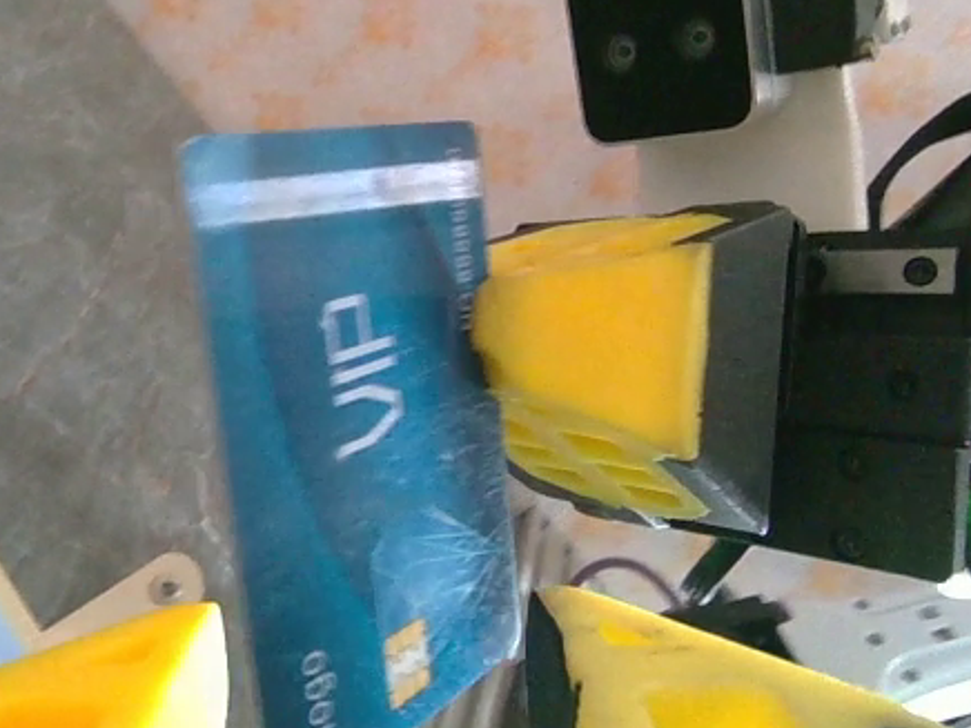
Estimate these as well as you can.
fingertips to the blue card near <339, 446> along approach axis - 1.0 inches.
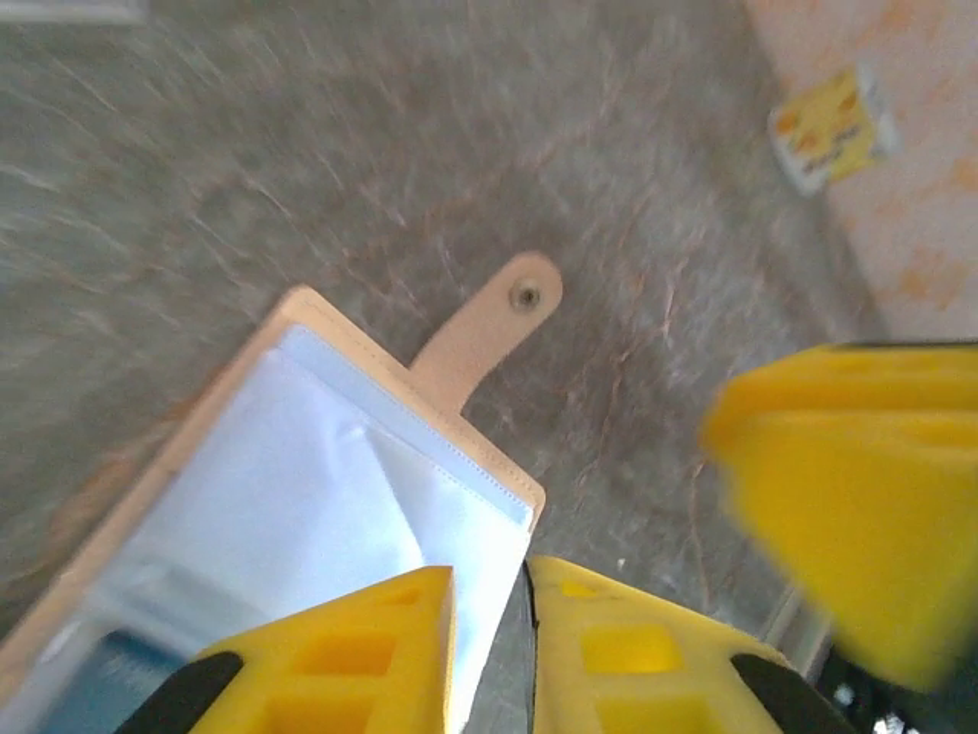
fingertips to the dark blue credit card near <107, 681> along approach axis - 0.2 inches.
